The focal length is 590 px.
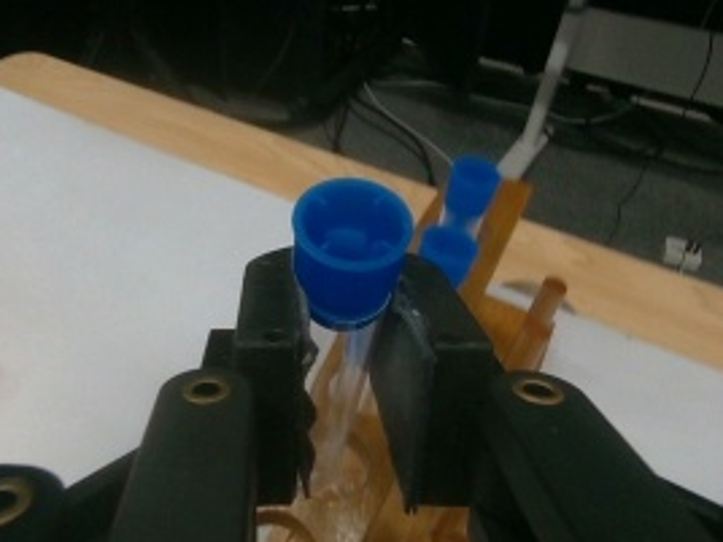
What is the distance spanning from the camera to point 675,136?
187.6 cm

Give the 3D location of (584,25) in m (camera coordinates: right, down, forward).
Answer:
(0.530, -0.595, 1.497)

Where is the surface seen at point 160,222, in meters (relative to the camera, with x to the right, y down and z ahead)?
(-0.127, -0.031, 0.357)

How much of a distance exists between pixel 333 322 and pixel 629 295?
0.35 m

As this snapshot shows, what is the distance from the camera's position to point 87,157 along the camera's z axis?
15.82 inches

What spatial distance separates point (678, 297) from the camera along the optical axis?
15.34 inches

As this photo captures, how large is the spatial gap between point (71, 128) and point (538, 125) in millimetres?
1421

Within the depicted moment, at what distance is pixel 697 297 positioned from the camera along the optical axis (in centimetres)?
39.2

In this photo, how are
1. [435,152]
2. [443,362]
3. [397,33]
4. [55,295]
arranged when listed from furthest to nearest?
[397,33] > [435,152] > [55,295] > [443,362]

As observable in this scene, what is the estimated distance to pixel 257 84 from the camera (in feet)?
5.11

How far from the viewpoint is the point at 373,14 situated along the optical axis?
1805mm

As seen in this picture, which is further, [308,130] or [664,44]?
[308,130]

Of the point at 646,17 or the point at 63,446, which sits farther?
the point at 646,17

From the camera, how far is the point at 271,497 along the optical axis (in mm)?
81

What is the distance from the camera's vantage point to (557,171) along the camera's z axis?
1669mm

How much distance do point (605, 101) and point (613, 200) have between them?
540 millimetres

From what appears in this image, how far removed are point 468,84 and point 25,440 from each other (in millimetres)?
1546
